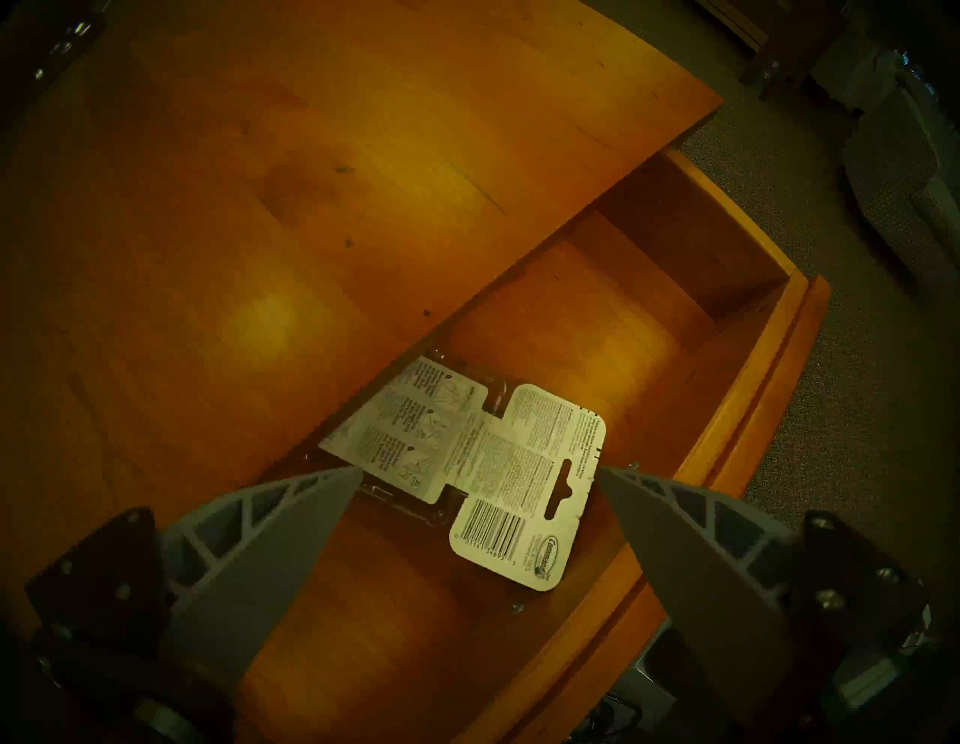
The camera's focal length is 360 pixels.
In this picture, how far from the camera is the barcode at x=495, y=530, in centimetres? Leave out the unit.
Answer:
18.1
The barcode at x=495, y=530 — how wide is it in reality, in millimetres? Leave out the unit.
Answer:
28
